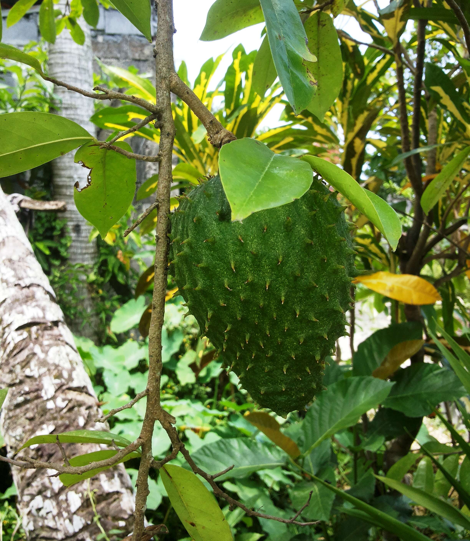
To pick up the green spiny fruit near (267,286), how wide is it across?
Best guess: 13.4 centimetres.
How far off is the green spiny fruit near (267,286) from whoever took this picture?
Maybe 39.4 centimetres.
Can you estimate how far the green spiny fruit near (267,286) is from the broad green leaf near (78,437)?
My estimate is 17.3 centimetres.
